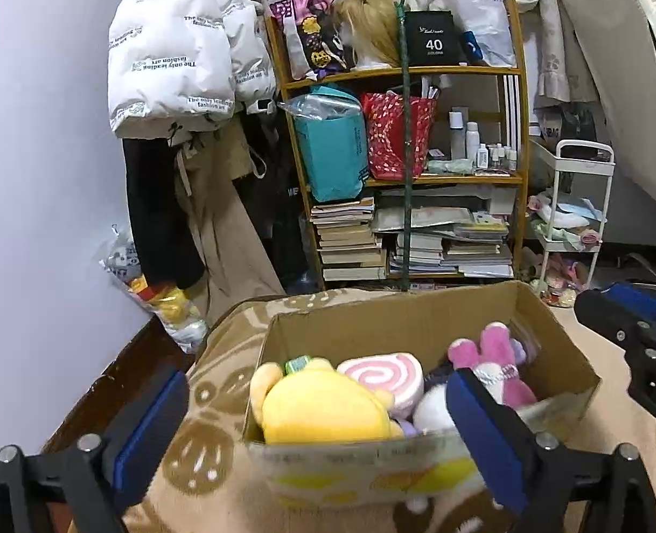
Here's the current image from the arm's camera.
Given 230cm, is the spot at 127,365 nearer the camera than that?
Yes
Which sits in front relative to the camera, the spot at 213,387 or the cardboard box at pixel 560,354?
The cardboard box at pixel 560,354
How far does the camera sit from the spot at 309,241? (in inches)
About 42.5in
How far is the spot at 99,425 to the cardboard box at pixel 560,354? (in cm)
About 122.6cm
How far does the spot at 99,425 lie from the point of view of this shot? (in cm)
About 82.6cm
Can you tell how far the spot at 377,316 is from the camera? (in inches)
About 11.7in
